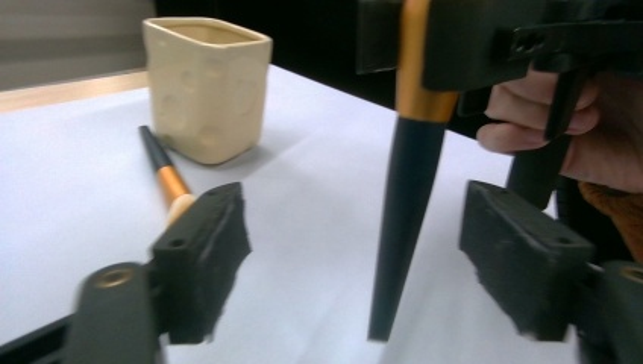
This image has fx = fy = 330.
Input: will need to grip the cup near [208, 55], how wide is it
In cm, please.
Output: 9.5 centimeters
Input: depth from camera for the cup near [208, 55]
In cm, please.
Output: Maybe 23.9 centimeters.
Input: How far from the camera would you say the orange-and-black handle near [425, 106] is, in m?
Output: It's 0.093 meters away.
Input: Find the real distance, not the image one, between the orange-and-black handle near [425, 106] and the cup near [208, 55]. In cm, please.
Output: 19.8 centimeters or so.
